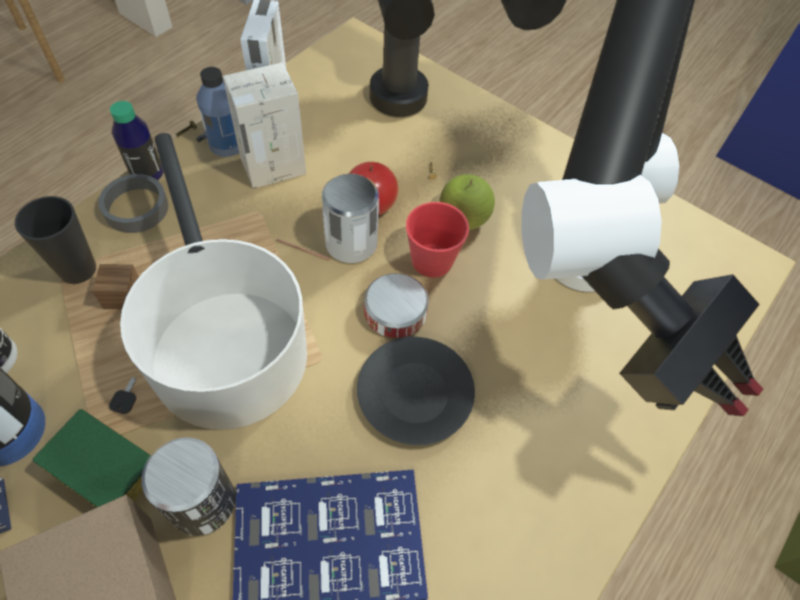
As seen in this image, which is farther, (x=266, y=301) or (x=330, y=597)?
(x=266, y=301)

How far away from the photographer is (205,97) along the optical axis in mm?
936

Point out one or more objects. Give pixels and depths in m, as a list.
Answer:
- book [329, 539]: 0.710 m
- cube [114, 284]: 0.833 m

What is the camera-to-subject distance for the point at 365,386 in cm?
80.7

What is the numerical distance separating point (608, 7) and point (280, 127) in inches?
96.91

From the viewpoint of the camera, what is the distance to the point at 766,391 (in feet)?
6.190

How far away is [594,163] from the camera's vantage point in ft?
1.817

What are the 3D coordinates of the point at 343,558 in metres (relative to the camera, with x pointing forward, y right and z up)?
(0.700, -0.060, -0.277)

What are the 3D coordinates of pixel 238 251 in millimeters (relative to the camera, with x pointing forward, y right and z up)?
(803, -198, 60)

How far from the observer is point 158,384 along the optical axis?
694 mm

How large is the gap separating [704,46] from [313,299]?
2.558 meters

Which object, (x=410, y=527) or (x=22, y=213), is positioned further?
(x=22, y=213)

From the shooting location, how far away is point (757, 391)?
59.3cm

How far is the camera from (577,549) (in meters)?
0.727

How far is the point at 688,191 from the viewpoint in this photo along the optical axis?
2.295 metres

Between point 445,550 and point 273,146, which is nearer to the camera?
point 445,550

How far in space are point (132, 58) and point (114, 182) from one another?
1867 millimetres

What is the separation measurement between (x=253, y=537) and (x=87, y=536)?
166mm
